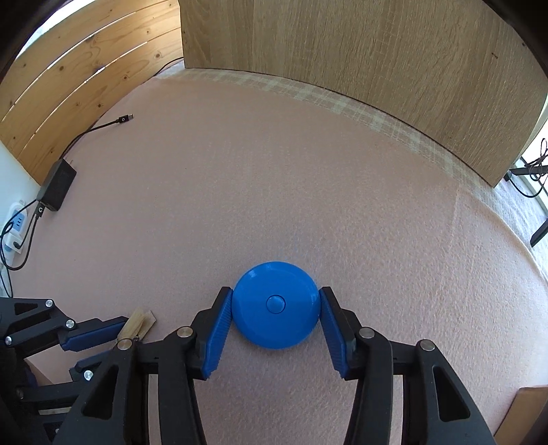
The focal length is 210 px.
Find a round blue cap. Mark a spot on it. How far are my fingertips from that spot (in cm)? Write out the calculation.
Where the fingertips would meet: at (277, 296), depth ≈ 12.9 cm
Round blue cap: at (274, 299), depth ≈ 10.7 cm
Ahead = object depth - fingertip depth = 10.7 - 12.9 = -2.2 cm
Right of the fingertips ≈ -0.1 cm
Down from the fingertips ≈ -0.5 cm
Straight-line distance = sqrt(ahead^2 + right^2 + down^2) = sqrt((-2.2)^2 + (-0.1)^2 + (-0.5)^2) = 2.3 cm
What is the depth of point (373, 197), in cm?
15.1
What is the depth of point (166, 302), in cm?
12.7
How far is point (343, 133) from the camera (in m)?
0.182
